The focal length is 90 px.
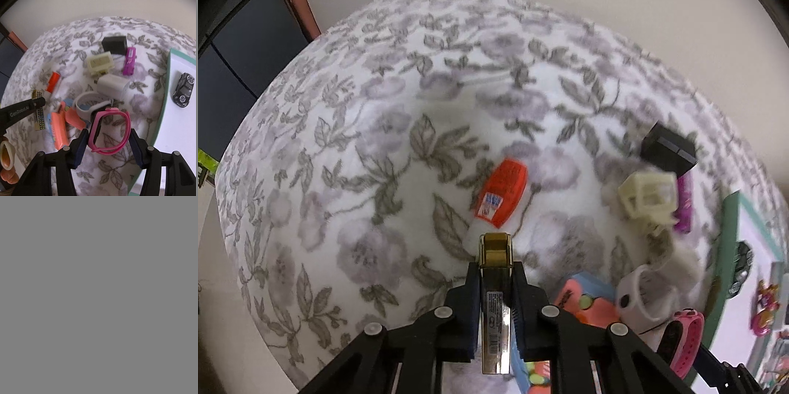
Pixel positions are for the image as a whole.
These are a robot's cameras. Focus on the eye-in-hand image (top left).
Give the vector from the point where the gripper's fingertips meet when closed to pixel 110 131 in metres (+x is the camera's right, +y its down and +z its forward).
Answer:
(0.007, 0.007, 0.022)

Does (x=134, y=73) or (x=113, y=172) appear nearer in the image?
(x=113, y=172)

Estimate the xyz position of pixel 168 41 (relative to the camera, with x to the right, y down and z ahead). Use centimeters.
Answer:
(19.7, -17.5, 17.4)

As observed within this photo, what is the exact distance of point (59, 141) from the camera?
0.441ft

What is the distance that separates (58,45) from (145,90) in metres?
0.361

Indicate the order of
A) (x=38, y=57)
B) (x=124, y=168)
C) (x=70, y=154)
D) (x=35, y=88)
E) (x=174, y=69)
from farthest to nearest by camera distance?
(x=38, y=57), (x=35, y=88), (x=174, y=69), (x=124, y=168), (x=70, y=154)

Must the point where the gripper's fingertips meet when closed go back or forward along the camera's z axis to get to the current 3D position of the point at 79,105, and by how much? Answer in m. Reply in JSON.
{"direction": "forward", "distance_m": 0.025}

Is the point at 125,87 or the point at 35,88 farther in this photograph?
the point at 35,88

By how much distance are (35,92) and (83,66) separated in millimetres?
125

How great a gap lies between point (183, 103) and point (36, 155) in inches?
8.32

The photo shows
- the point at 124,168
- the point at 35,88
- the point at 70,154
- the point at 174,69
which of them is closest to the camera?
the point at 70,154

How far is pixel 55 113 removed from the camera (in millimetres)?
143

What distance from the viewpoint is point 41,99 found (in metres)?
0.160

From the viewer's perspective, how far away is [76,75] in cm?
21.1

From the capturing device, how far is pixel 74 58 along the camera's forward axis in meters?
0.238

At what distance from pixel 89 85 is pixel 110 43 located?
10.3 cm

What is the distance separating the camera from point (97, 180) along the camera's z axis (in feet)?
0.391

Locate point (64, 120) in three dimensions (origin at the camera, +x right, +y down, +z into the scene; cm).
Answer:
(-6.1, 4.0, 15.9)

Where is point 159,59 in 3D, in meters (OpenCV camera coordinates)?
(0.137, -0.093, 0.164)

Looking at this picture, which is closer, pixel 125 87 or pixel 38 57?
pixel 125 87

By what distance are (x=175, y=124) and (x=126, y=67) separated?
140mm

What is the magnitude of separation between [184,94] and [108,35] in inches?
10.14

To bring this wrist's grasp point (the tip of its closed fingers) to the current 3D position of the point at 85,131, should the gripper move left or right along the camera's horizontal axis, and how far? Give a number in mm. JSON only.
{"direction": "left", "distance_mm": 29}

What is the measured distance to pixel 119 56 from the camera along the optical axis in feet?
0.641

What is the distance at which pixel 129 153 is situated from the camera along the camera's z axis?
124mm

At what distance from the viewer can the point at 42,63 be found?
294mm

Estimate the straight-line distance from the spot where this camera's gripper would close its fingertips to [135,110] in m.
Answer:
0.060
